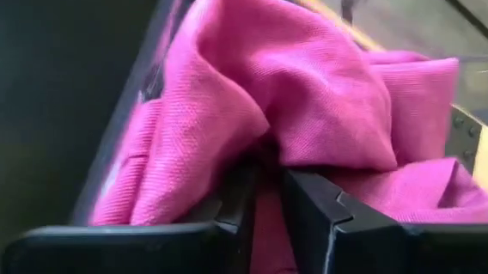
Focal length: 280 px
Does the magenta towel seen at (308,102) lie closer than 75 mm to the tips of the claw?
yes
